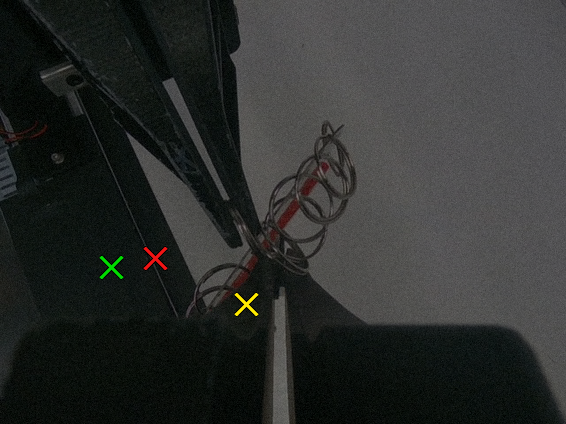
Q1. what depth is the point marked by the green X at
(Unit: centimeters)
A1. 39.8 cm

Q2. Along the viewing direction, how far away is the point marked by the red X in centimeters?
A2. 40.9 cm

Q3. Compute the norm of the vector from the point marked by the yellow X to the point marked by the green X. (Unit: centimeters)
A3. 36.6 cm

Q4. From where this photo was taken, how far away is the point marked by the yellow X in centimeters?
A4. 8.7 cm

